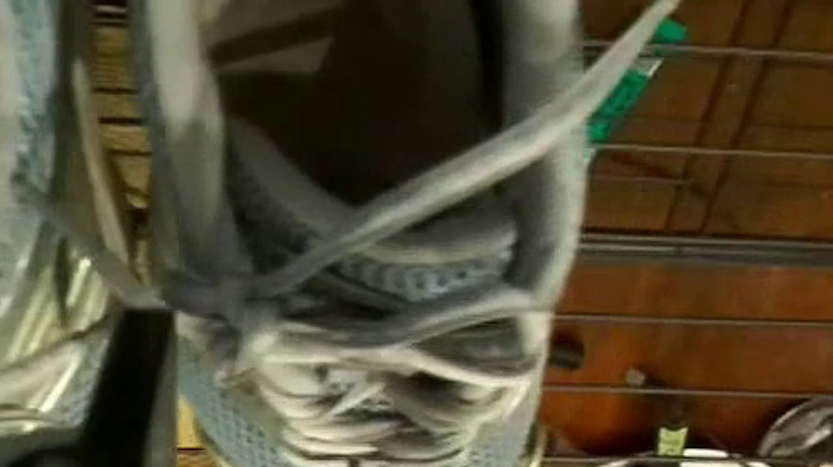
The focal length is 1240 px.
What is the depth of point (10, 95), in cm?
21.1
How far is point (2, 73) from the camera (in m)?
0.209
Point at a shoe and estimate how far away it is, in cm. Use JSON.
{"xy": [368, 90], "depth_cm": 23.7}
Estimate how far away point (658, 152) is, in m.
0.710
